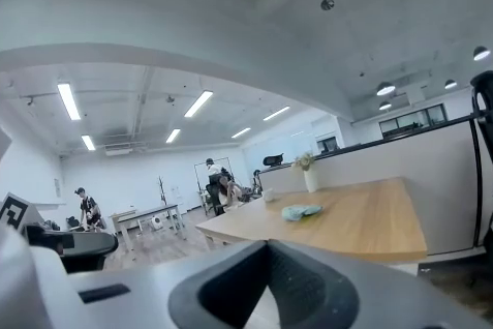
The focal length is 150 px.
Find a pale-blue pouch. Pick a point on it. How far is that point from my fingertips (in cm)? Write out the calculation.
Where the fingertips would meet: pixel (258, 235), depth ≈ 10.7 cm
Pale-blue pouch: pixel (300, 210), depth ≈ 69.0 cm
Ahead = object depth − fingertip depth = 69.0 − 10.7 = 58.3 cm
Right of the fingertips ≈ 15.7 cm
Down from the fingertips ≈ 16.7 cm
Total distance = √(ahead² + right² + down²) = √(58.3² + 15.7² + 16.7²) = 62.6 cm
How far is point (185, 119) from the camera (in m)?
4.70
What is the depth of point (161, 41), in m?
0.94
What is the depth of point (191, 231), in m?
3.22
